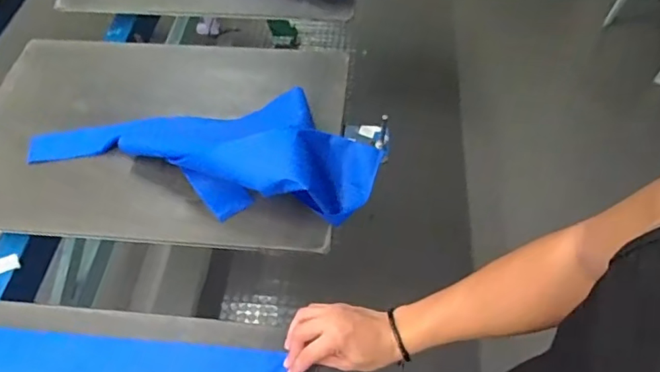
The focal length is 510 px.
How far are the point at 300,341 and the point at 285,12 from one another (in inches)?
26.39

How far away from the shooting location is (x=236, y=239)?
0.707m

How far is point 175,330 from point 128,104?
41.7 cm

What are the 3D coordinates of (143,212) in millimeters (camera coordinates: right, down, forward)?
(-272, 39, 738)

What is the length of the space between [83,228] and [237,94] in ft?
1.145

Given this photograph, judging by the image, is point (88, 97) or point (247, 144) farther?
point (88, 97)

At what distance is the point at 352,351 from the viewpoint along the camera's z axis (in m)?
0.557

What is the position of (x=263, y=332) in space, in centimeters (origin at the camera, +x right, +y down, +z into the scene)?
(-8.4, 18.6, 64.5)

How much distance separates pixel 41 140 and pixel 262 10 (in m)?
0.469

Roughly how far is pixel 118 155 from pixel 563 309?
649 mm

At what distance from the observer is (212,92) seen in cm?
90.5

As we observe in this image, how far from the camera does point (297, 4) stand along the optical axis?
1.005 meters

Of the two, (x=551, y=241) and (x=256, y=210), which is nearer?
(x=551, y=241)

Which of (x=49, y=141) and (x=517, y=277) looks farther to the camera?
(x=49, y=141)

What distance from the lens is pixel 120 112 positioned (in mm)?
857

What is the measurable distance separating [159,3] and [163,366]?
742 mm

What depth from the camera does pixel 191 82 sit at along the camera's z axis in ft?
2.946

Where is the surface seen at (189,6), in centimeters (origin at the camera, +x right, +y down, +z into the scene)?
(-28.2, -36.0, 101.7)

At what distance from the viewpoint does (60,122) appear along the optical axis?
829mm

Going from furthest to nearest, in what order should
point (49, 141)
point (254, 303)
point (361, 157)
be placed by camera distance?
1. point (254, 303)
2. point (49, 141)
3. point (361, 157)

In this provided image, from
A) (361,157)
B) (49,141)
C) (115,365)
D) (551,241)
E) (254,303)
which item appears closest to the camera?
(551,241)

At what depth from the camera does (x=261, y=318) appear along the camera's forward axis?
1538 millimetres

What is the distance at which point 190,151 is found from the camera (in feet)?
2.325
